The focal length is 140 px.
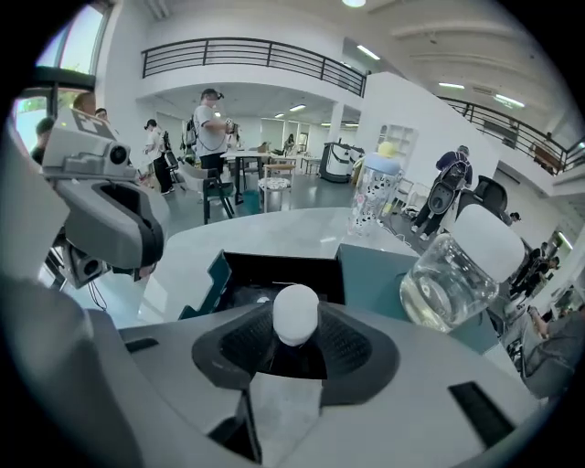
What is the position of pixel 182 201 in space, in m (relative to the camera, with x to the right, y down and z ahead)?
(-2.045, -0.595, 2.041)

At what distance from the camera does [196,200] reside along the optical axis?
2.090 metres

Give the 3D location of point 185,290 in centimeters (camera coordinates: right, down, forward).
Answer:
(-20.0, 10.0, 19.9)

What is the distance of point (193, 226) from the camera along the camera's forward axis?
1.531 m

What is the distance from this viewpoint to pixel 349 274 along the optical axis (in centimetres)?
13.4

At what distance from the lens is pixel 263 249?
1.007 feet

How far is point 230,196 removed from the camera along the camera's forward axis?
3.980 ft

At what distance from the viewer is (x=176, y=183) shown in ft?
8.601

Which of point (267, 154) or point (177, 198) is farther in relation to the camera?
point (177, 198)

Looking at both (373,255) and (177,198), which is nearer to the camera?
(373,255)

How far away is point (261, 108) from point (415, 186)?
17.820 feet

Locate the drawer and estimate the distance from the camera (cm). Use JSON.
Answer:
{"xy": [273, 271], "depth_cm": 19.0}

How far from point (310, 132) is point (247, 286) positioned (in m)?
5.952

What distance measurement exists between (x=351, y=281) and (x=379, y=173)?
0.779 ft

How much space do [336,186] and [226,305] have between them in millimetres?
3677

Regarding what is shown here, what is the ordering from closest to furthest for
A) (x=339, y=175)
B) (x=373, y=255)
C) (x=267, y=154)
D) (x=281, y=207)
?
(x=373, y=255) → (x=267, y=154) → (x=281, y=207) → (x=339, y=175)

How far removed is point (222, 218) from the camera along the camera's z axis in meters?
1.650

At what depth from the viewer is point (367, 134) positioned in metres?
3.303
